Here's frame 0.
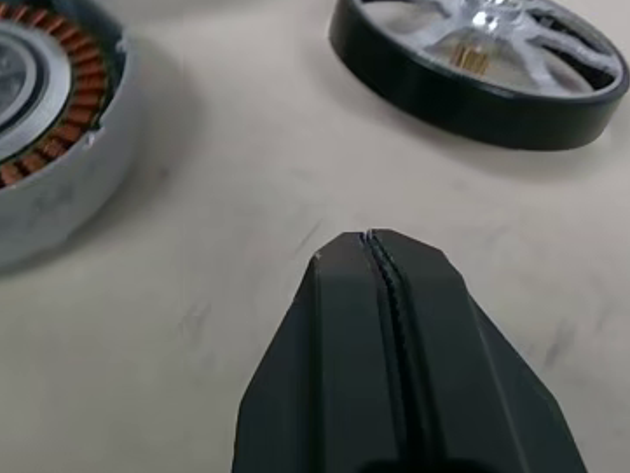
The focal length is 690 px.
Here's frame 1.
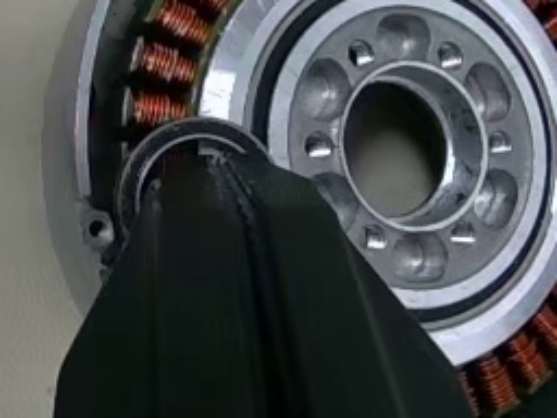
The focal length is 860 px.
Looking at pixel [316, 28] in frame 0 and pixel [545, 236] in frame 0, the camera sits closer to pixel [545, 236] in frame 0.
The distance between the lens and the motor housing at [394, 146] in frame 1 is 13.5 centimeters.
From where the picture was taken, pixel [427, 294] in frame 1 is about 12.8 centimeters away.
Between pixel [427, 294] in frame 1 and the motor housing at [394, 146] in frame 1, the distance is 2.3 centimeters.
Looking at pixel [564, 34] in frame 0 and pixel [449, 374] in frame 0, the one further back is pixel [564, 34] in frame 0.
